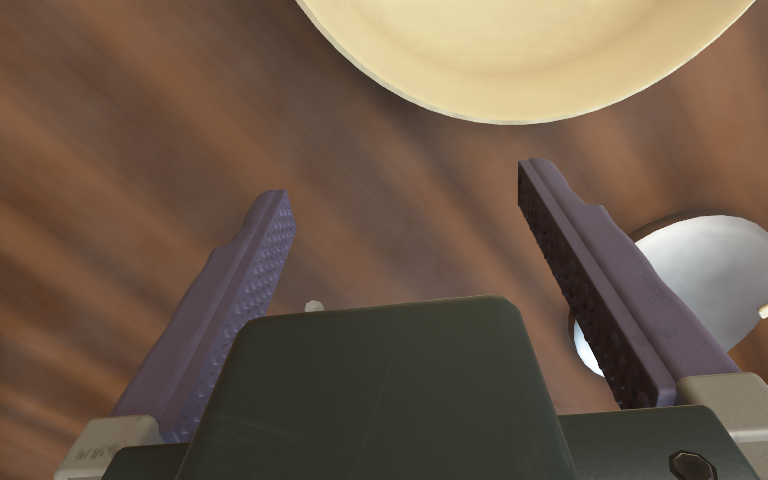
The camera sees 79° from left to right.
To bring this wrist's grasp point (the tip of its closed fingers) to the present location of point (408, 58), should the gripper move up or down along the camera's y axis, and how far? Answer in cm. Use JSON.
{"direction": "up", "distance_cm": 4.8}

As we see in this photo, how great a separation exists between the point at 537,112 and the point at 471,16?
48mm

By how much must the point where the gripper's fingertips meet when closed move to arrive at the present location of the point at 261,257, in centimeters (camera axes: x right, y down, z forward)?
(-4.2, 2.1, -3.3)

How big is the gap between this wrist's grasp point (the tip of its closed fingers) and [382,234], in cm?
7.2

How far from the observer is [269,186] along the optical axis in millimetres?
219

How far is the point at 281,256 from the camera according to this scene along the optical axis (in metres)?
0.151

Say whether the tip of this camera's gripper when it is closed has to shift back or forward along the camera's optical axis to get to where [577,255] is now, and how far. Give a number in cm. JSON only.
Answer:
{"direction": "back", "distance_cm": 5.9}

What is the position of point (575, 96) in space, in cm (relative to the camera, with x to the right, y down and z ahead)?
(6.8, -5.1, 16.6)

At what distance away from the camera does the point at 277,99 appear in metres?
0.199

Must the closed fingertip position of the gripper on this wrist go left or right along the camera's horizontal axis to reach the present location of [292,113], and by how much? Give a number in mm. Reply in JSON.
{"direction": "left", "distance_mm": 46}

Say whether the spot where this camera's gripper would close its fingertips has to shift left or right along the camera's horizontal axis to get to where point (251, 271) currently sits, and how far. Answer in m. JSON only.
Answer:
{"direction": "left", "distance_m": 0.042}

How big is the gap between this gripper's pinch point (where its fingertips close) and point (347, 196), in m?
0.063

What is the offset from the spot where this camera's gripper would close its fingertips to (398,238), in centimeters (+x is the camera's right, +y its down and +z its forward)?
(0.1, 1.5, 7.3)

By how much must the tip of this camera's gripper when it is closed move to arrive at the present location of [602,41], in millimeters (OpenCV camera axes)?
(76, -59, 9)

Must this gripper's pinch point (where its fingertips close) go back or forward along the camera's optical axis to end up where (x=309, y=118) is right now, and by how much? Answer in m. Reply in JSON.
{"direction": "forward", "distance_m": 0.037}

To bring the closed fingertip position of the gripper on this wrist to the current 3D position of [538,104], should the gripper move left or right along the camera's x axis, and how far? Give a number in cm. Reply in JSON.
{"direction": "right", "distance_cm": 4.8}

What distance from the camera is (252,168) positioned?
0.213 metres

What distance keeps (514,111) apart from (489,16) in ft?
0.144

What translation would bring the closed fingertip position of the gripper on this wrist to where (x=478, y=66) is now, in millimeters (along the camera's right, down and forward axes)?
(29, -50, 10)

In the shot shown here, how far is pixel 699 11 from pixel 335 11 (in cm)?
12.4
